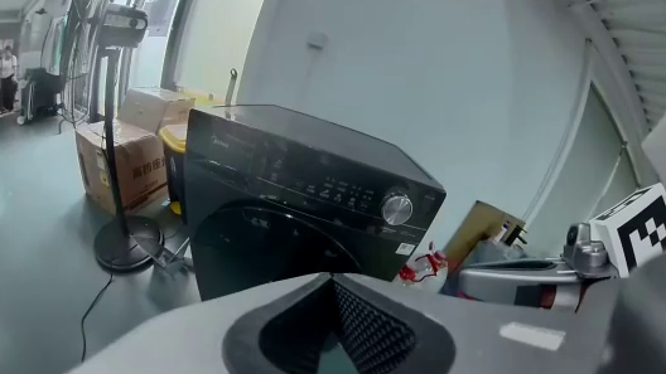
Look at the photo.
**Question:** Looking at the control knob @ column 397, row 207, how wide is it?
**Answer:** Looks like 6.0 cm.

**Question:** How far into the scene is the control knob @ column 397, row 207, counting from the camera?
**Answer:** Around 34.7 cm.

